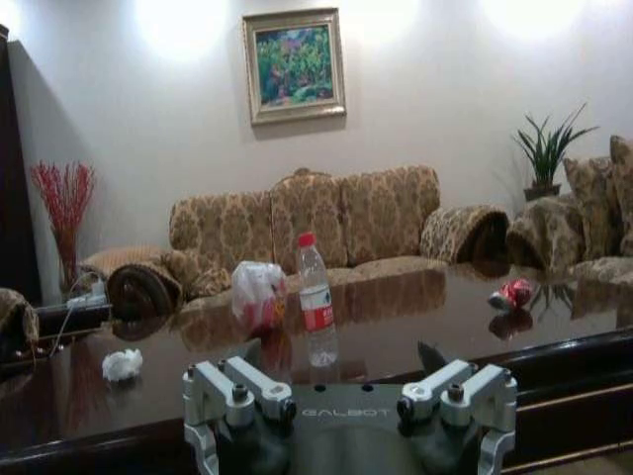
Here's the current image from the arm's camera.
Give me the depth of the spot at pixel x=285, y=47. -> Roughly 267.1 centimeters
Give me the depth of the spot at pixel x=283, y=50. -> Roughly 267.3 centimeters
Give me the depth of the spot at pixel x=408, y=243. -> Roughly 240.7 centimeters
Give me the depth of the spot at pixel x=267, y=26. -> Roughly 264.3 centimeters
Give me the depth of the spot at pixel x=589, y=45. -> Roughly 284.8 centimeters
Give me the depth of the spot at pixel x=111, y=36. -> Roughly 259.0 centimeters
